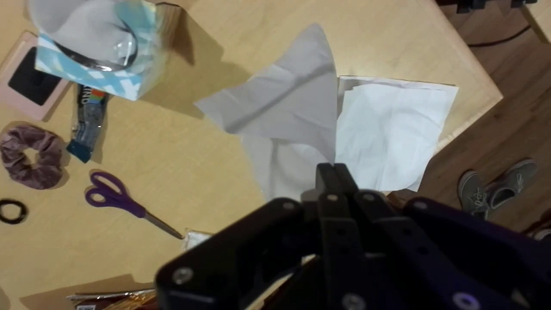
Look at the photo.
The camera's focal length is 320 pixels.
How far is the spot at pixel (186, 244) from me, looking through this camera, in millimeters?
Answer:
about 622 millimeters
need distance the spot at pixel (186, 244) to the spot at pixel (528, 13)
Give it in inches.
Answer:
about 27.6 inches
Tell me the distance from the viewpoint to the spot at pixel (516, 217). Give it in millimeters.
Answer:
about 1641 millimeters
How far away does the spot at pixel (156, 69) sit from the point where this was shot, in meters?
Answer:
about 0.419 meters
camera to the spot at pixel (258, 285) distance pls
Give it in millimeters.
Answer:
about 106 millimeters
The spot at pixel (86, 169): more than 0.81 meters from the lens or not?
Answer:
no
